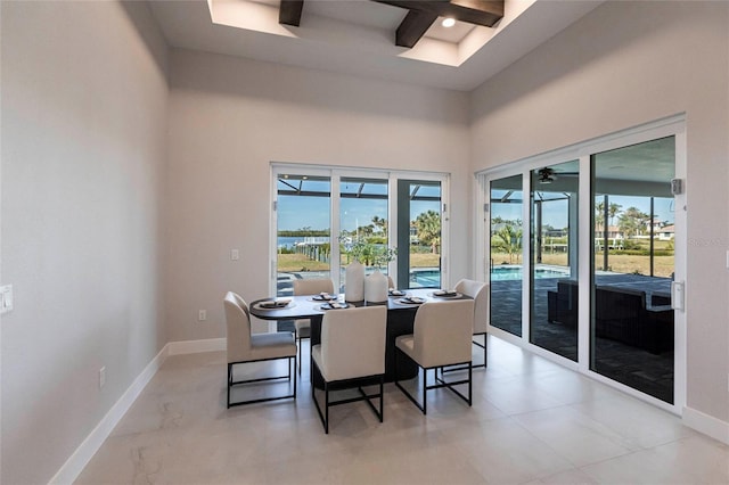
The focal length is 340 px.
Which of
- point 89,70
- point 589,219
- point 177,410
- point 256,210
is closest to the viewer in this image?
point 89,70

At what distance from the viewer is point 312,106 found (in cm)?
428

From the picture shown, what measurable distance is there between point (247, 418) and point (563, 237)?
139 inches

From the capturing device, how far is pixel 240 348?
8.58 ft

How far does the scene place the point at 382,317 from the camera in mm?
2393

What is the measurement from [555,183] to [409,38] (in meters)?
2.31

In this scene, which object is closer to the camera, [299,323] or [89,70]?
[89,70]

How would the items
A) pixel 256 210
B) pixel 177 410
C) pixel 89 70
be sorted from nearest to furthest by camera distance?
pixel 89 70
pixel 177 410
pixel 256 210

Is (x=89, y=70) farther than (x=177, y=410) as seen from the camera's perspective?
No

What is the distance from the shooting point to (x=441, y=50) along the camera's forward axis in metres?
4.13

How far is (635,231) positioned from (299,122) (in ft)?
12.3

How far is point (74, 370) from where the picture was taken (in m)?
1.93

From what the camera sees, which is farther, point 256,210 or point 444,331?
point 256,210

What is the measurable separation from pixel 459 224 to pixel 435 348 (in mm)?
2716

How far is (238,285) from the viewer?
13.3 feet

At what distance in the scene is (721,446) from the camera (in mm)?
2184

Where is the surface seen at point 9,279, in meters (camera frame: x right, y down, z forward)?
(-1.51, 0.16, 1.43)

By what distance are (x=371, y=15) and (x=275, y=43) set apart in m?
1.10

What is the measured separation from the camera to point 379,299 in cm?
305

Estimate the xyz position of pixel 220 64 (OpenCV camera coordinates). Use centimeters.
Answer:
(-170, -210, 396)

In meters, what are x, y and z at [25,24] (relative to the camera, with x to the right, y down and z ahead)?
(-1.53, -0.99, 1.52)

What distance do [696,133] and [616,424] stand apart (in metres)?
2.17

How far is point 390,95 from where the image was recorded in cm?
458
